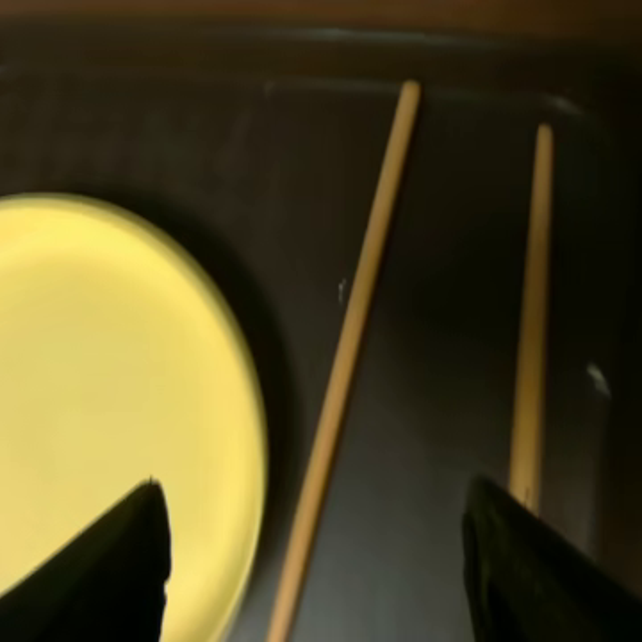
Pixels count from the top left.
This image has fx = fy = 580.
Prompt: If the gripper were to line up with the yellow plate near (27, 377), would it shift left or right?
Response: left

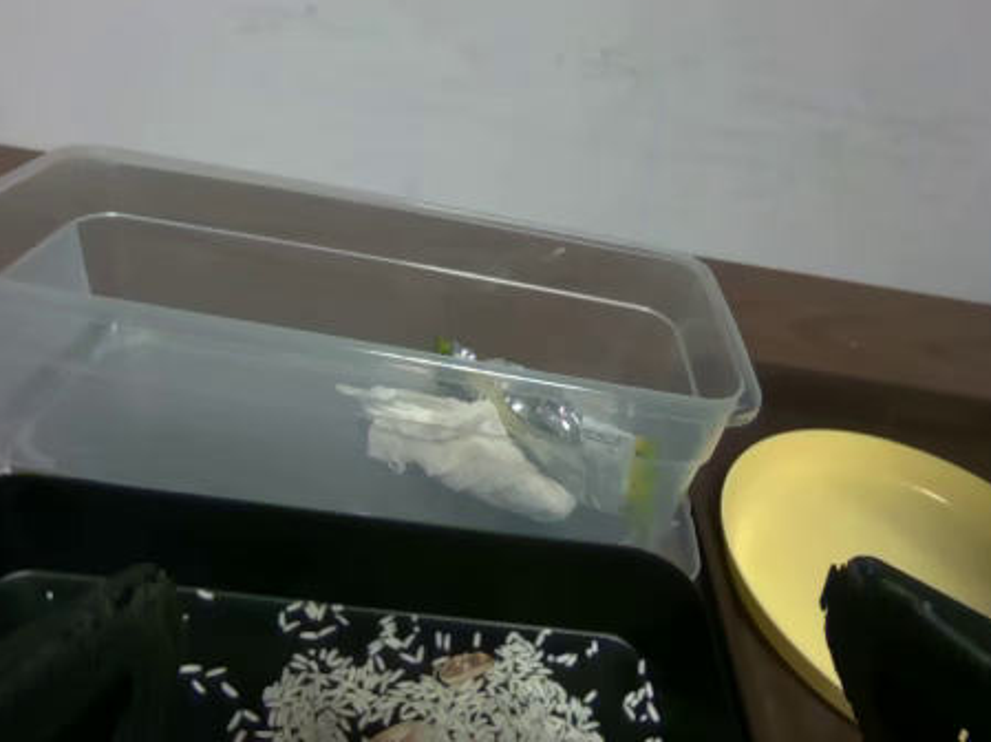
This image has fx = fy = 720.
Prompt: If the gripper were to line up with the yellow plate near (835, 495), would it shift left or right?
Response: right

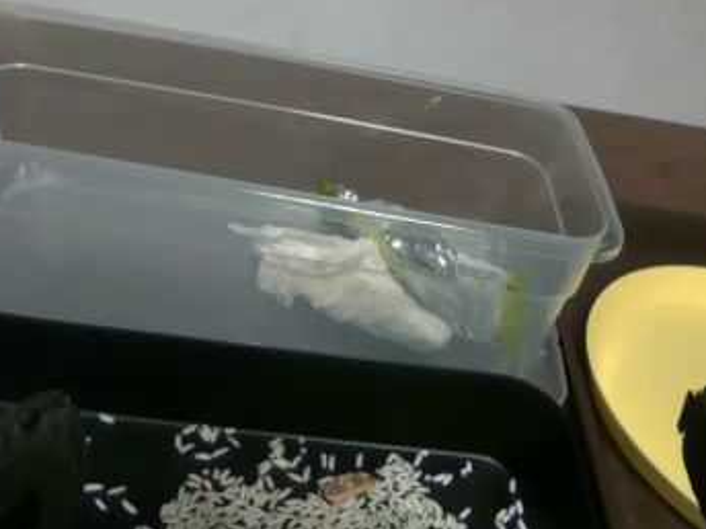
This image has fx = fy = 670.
Prompt: If the gripper were to line up with the yellow plate near (692, 327), would it shift left or right?
Response: right

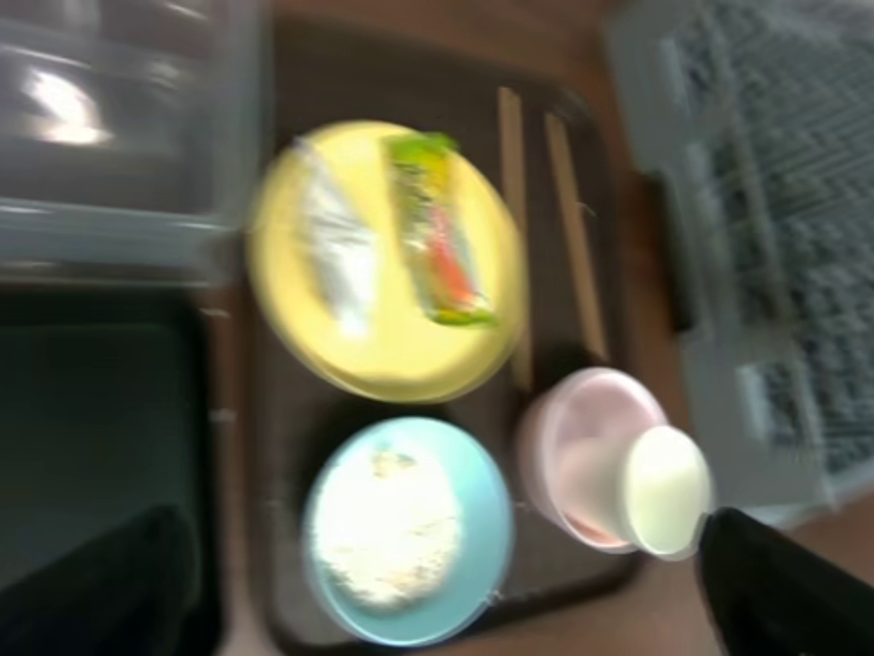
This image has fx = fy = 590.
Prompt: If the gripper were to line up with the yellow plate near (417, 363), would it shift left or right?
Response: left

